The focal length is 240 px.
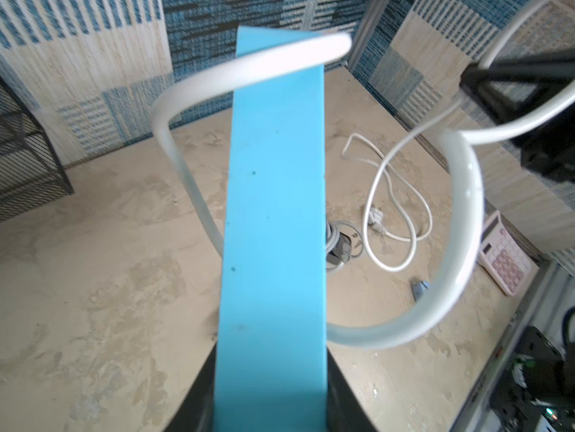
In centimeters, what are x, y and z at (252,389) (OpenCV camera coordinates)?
(-1.0, 4.6, 6.9)

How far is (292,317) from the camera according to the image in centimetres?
7.3

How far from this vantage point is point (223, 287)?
73 mm

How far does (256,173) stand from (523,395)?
25.24 inches

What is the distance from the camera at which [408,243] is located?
0.541 metres

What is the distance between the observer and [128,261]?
37.6 cm

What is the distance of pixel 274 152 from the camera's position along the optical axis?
0.264ft

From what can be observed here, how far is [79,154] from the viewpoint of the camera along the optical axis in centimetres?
40.2

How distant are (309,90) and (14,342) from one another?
18.76 inches

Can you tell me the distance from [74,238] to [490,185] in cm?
91.2

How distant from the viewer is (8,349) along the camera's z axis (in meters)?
0.298

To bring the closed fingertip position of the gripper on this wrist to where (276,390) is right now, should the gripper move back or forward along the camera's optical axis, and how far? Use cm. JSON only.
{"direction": "back", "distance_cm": 2.6}

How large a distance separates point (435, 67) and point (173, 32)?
60.9 cm

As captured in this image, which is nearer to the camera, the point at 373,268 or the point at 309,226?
the point at 309,226

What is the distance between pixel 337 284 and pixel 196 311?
0.826 ft

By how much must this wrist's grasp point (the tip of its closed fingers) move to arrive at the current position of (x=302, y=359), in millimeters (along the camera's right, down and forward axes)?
(11, -9, -25)

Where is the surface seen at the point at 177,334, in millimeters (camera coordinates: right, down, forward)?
(-167, 166, 358)

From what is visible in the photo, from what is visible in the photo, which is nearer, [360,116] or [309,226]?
[309,226]

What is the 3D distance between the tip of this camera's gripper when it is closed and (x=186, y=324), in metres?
0.326

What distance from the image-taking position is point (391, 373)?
42.5 cm

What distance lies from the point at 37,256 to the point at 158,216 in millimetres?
177

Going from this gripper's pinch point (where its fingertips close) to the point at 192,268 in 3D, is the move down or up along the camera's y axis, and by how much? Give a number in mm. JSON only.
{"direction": "down", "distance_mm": 33}

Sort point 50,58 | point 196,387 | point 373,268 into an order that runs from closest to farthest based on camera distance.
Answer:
point 196,387
point 50,58
point 373,268

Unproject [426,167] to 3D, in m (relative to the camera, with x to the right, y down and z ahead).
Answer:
(0.357, -0.118, 0.652)

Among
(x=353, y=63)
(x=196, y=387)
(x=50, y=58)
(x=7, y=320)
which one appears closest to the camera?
(x=196, y=387)

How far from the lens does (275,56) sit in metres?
0.075

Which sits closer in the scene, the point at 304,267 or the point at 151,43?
the point at 304,267
